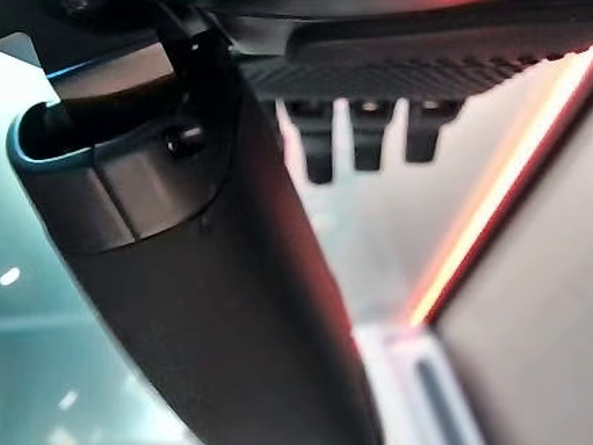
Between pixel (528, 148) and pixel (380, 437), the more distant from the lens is pixel (528, 148).
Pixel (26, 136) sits 2.1 inches from the camera.
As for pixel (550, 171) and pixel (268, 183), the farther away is pixel (550, 171).
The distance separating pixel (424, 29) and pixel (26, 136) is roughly 2.1 inches.
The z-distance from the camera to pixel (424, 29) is 2.2 inches.
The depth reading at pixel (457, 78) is 3.0 inches.
